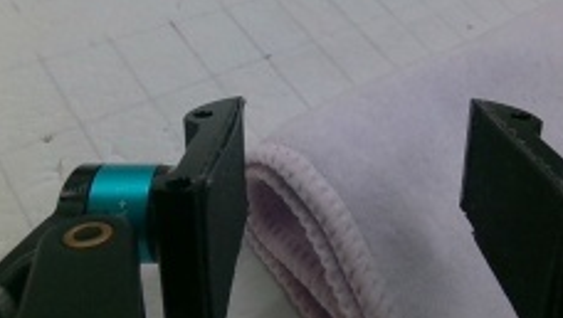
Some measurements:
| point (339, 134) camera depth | 0.115 meters. |
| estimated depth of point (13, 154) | 0.126 meters. |
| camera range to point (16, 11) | 0.150 meters. |
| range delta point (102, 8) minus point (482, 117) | 0.067 meters. |
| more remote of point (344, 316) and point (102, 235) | Point (344, 316). |
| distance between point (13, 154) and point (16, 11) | 0.049 meters. |
